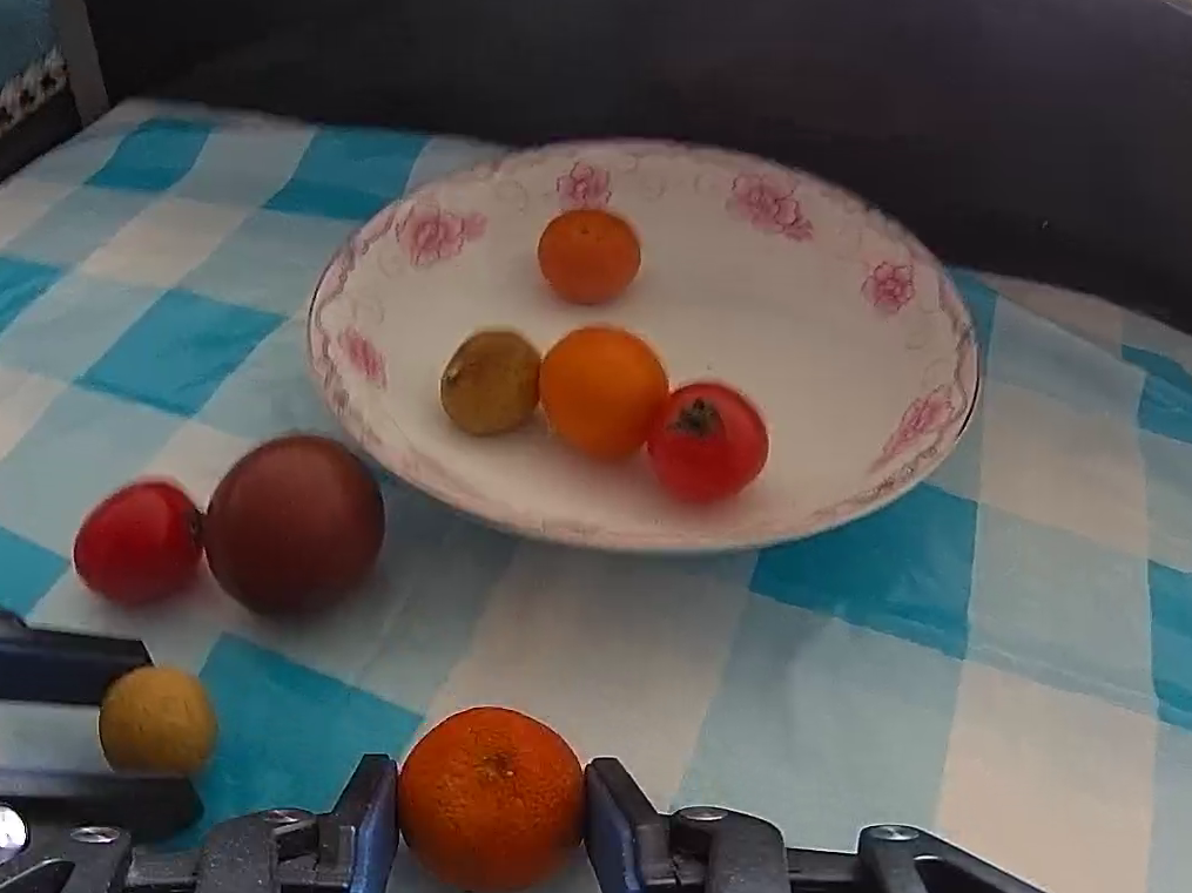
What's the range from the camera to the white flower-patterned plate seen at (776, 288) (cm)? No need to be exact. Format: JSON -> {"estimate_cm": 26}
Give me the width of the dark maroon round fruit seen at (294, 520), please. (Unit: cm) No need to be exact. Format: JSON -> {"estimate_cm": 4}
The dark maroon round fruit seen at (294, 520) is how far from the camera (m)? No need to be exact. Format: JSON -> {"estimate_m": 0.18}
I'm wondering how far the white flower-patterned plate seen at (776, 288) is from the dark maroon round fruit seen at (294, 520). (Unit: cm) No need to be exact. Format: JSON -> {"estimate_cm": 17}
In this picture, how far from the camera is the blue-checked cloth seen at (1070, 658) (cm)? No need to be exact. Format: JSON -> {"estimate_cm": 18}
